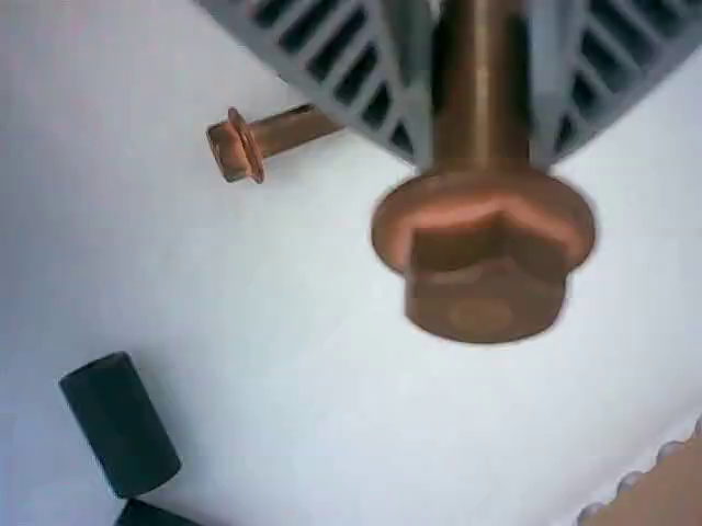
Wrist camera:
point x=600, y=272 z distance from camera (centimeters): 27
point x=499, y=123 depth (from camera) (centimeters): 8
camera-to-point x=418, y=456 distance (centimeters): 27
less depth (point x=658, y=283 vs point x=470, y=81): point x=470, y=81
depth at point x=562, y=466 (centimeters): 26
